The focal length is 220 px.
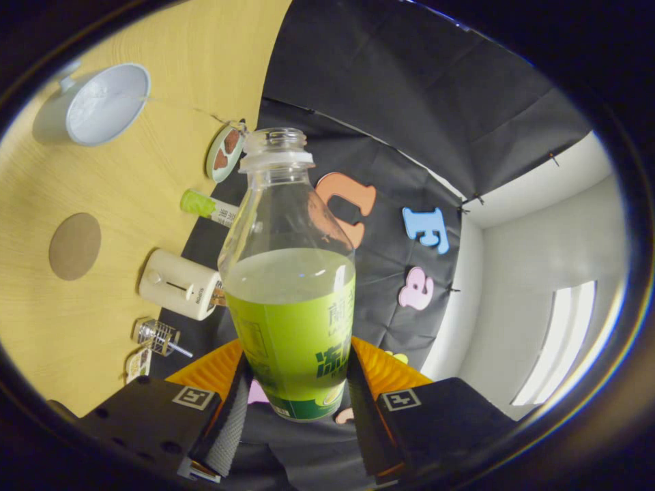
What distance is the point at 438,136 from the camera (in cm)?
91.6

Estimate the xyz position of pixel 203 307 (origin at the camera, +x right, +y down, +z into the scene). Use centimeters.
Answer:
(-27.2, 15.8, 41.4)

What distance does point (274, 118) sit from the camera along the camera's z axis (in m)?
0.808

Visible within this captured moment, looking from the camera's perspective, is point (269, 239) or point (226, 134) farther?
point (226, 134)

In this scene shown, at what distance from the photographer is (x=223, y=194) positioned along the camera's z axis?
70.5cm

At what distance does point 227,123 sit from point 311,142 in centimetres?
44.7

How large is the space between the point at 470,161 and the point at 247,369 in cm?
146.3

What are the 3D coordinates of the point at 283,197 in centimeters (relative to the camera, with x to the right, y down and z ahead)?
(-1.8, -2.3, 9.0)

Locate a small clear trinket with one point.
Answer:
(158, 337)

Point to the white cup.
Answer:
(95, 106)

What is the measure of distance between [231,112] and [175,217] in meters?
0.369

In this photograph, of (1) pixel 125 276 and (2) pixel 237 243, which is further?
(1) pixel 125 276

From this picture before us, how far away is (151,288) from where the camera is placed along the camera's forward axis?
347 millimetres

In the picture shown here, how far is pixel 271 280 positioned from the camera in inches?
3.16

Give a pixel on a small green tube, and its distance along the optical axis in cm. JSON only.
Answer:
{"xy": [207, 206], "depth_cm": 48.1}

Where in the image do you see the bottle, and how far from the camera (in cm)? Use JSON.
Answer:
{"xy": [289, 300], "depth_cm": 8.0}

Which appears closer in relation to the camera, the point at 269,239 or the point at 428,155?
the point at 269,239

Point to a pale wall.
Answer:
(542,273)

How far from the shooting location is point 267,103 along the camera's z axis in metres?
0.793

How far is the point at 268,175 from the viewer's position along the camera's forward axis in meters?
0.090

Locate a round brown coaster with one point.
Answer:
(74, 247)

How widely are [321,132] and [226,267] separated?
1.012 metres

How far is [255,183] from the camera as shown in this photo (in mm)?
91
